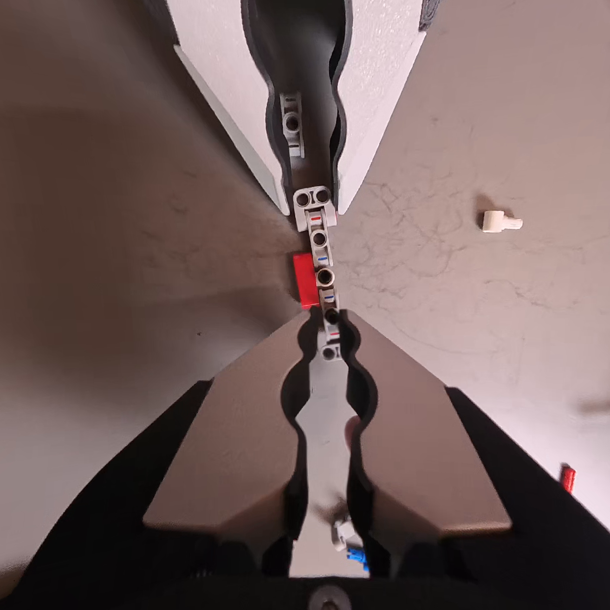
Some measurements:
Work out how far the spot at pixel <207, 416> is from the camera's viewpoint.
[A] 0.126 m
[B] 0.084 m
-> [B] 0.084 m
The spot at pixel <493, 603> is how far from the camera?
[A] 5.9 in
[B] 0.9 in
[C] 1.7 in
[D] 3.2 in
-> [C] 1.7 in
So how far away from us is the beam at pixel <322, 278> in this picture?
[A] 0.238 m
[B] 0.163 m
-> [B] 0.163 m
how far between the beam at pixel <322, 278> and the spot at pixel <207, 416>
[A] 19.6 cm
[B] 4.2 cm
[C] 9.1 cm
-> [C] 9.1 cm
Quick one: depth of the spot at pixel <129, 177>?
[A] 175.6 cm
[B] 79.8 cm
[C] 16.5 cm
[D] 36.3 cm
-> [C] 16.5 cm
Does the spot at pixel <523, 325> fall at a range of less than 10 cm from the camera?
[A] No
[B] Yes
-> [A] No
